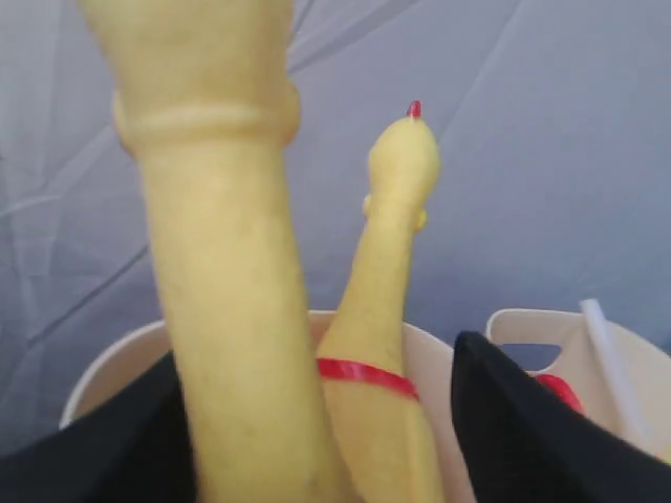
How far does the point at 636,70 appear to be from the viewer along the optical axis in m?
0.41

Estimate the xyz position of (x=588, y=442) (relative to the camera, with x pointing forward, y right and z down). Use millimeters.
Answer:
(74, 36, 30)

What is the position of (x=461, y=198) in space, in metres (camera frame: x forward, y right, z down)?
(0.443, 0.109, -0.025)

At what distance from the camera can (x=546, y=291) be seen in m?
0.57

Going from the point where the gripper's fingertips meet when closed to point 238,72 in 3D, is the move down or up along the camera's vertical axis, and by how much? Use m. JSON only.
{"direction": "up", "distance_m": 0.053}

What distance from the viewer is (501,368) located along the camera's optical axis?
0.10 meters

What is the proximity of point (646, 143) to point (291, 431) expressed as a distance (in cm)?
49.4

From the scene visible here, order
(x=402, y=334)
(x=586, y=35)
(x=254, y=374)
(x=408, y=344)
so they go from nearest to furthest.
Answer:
(x=254, y=374), (x=402, y=334), (x=408, y=344), (x=586, y=35)

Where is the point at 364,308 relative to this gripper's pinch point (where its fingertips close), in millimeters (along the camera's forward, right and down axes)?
(88, 10, 1)

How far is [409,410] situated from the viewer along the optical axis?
180mm

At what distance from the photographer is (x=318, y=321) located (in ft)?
0.72

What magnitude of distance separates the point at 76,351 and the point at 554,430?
16.67 inches

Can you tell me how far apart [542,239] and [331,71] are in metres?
0.29

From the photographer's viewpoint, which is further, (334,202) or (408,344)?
(334,202)

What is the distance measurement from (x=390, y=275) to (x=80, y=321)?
0.945 ft

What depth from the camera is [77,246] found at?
1.183 ft

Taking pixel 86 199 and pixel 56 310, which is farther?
pixel 56 310

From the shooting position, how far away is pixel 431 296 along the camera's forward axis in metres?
0.52

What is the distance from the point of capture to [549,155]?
0.44 m

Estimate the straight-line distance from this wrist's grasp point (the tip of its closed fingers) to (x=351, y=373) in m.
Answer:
0.07

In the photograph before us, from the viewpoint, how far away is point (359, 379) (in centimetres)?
18.1

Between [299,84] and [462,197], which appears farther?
[462,197]

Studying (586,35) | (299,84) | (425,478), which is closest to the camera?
(425,478)

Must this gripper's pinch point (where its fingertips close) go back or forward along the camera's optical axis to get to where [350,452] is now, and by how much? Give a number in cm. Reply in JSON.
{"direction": "forward", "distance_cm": 4.3}

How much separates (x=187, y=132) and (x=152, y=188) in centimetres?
1.0

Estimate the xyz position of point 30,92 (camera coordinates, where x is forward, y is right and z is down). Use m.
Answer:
(0.292, -0.170, -0.076)

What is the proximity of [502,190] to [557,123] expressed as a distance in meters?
0.07
